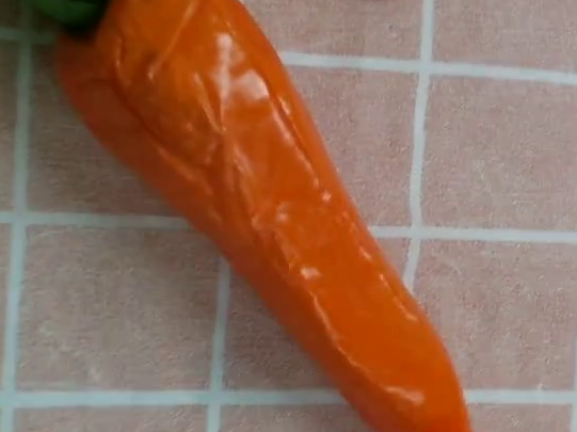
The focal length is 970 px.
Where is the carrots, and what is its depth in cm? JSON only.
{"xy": [276, 209], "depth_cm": 19.1}
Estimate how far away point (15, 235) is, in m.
0.21
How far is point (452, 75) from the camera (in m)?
0.23
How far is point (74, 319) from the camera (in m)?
0.21
